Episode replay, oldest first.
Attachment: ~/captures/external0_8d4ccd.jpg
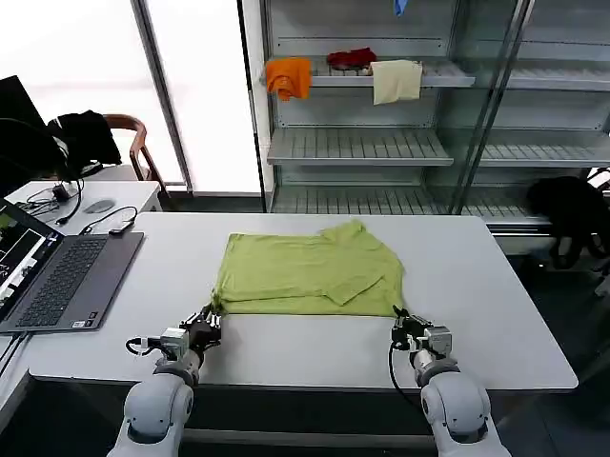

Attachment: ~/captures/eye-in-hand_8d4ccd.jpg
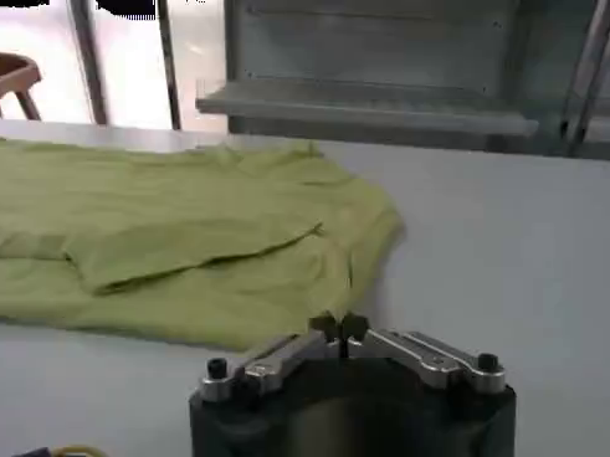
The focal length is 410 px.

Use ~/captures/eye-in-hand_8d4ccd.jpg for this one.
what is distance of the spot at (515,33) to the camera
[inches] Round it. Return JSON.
{"value_in": 49}
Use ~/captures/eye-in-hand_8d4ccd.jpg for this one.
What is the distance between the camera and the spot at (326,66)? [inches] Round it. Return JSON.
{"value_in": 55}
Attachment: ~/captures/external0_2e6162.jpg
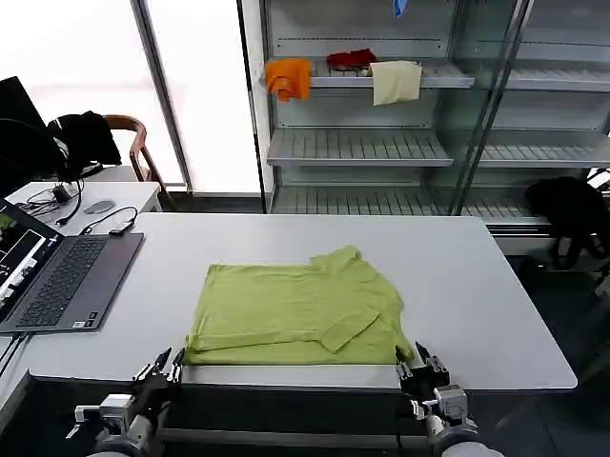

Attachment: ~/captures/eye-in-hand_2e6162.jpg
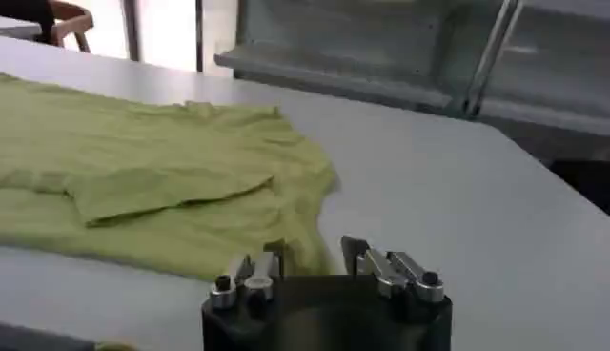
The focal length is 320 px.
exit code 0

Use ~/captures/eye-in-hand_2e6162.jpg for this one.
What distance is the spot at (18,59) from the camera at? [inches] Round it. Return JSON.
{"value_in": 23}
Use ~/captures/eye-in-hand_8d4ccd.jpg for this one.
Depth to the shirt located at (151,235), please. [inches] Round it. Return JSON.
{"value_in": 12}
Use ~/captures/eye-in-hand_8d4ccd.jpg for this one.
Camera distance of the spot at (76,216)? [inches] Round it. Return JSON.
{"value_in": 14}
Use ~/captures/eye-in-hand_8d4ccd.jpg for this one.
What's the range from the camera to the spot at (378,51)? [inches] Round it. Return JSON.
{"value_in": 53}
